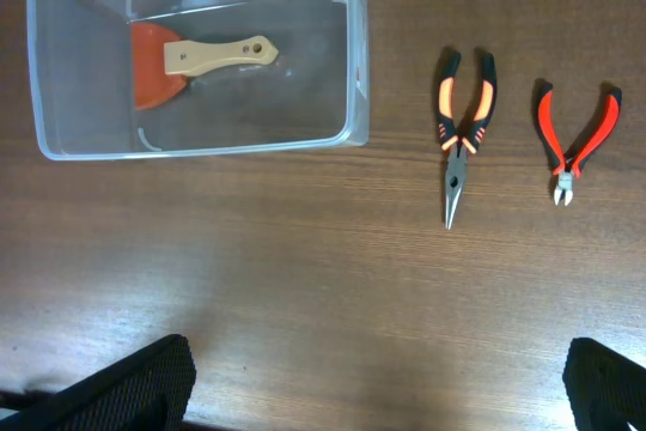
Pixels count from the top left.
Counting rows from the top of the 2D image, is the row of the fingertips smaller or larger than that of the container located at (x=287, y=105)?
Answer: larger
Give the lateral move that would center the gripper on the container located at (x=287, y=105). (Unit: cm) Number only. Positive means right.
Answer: -10
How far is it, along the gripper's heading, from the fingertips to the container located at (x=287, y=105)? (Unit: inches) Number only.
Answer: 14
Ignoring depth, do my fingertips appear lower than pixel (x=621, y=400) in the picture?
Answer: no
